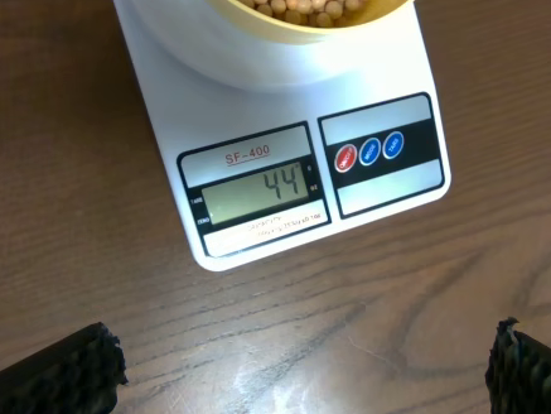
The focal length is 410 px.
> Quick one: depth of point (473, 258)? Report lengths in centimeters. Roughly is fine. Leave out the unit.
25
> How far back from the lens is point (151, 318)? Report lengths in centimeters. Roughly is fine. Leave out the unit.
22
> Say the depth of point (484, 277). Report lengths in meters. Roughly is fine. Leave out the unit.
0.25
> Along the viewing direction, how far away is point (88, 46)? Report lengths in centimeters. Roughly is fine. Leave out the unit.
21
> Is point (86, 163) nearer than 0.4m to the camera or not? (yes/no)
yes
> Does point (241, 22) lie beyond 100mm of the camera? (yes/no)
yes
